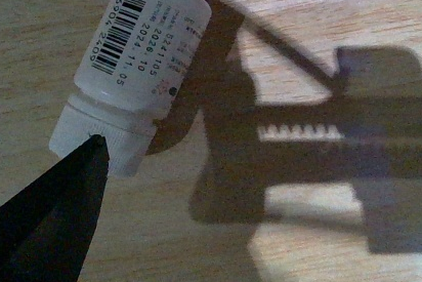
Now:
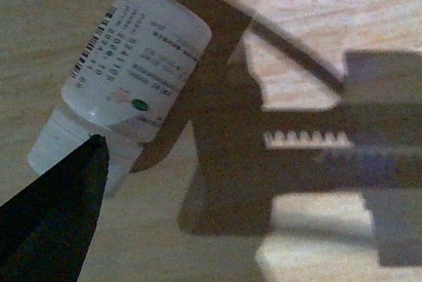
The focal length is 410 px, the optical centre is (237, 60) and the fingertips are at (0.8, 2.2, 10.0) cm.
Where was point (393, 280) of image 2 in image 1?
[379, 266]
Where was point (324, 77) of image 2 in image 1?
[316, 72]
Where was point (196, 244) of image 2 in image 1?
[198, 230]
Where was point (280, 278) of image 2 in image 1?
[272, 265]
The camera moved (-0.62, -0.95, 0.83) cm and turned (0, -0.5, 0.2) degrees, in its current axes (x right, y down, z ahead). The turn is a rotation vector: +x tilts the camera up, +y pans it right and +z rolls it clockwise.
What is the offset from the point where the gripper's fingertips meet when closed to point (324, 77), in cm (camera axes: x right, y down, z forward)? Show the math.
In image 1: (316, 72)
Lens distortion: small
With the camera's turn undone = (316, 72) rotated by (0, 0.5, -0.2) degrees = (320, 72)
Parallax in y = 72 − 77 = -5 px, too small to triangulate
Estimated depth ≈ 13.3 cm
Right of the camera = (x − centre x) × depth / focal length = (324 − 237) × 13.3 / 410 = 2.8 cm
Down from the camera = (y − centre y) × depth / focal length = (77 − 60) × 13.3 / 410 = 0.6 cm
From the fingertips = (right, down, depth) − fingertips = (2.8, 0.6, 13.3) − (0.8, 2.2, 10.0) = (2.0, -1.6, 3.3) cm
Is that point where the fingertips would close? no
